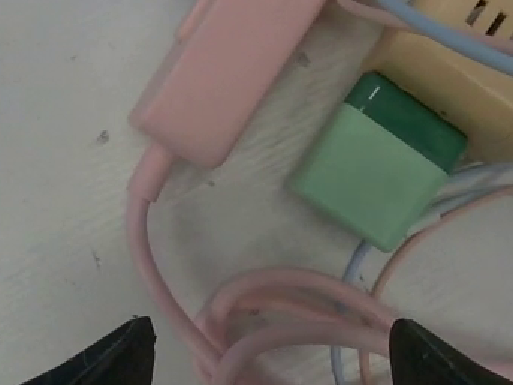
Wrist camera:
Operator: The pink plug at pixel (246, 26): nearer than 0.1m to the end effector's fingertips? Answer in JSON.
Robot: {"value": true}
